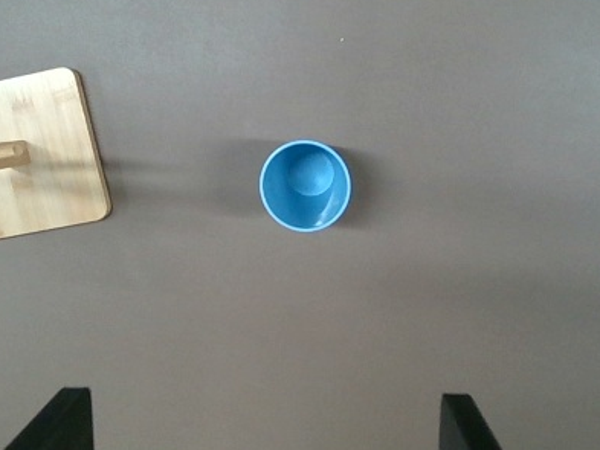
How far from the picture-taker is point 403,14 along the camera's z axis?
1.876 ft

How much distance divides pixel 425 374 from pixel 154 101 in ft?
1.323

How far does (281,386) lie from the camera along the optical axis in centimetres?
65.0

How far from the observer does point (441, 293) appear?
620mm

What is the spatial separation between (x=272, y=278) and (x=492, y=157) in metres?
0.257

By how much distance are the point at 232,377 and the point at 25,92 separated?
36.9 centimetres

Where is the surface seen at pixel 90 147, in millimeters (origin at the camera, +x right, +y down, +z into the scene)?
(-214, -80, 604)

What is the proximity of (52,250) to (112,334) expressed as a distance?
111 mm

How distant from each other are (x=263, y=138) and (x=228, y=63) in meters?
0.083

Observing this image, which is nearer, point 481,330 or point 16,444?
point 16,444

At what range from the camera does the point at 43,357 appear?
0.659 meters

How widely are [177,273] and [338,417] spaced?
234 millimetres

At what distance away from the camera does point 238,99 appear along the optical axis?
596mm

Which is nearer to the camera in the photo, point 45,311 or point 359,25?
point 359,25

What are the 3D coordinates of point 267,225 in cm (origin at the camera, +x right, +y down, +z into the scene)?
(-3.3, 0.0, 61.8)

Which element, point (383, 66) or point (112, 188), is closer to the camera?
point (383, 66)

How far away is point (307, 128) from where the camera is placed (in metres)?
0.597

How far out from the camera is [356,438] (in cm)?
65.6

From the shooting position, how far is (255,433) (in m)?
0.662

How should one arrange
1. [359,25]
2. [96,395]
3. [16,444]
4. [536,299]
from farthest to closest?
[96,395], [536,299], [359,25], [16,444]

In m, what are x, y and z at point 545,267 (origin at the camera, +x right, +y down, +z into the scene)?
(0.254, 0.044, 0.609)

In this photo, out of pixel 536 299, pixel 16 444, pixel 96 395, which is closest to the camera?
pixel 16 444

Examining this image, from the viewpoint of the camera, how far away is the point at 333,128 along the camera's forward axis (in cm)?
59.6
